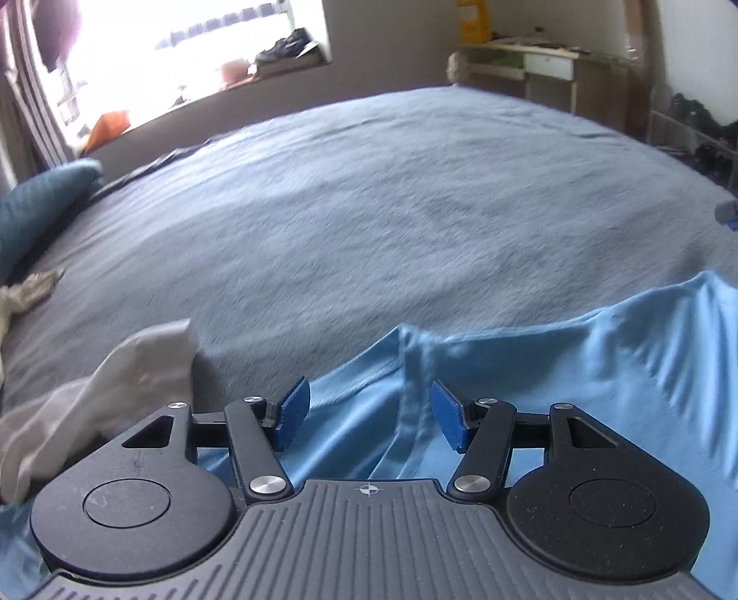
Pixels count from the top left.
Operator: Is the camera more than 3.4 inches away from the spot at pixel (598, 327)?
A) No
B) Yes
Robot: B
Operator: Find the depth of the spot at pixel (353, 323).
A) 16.6 inches
B) 9.5 inches
Robot: B
Operator: From the camera, how far is the spot at pixel (92, 331)?
A) 11.2 inches
B) 6.6 inches
Robot: A
Operator: Tell me the distance from the camera to the spot at pixel (130, 378).
A) 7.9 inches
B) 17.0 inches
C) 3.6 inches
D) 1.7 inches
Robot: A
Operator: How far does the spot at pixel (366, 400) lie from the point of view of this shot?
A) 15.8 inches
B) 7.6 inches
C) 32.8 inches
D) 3.7 inches
Robot: B
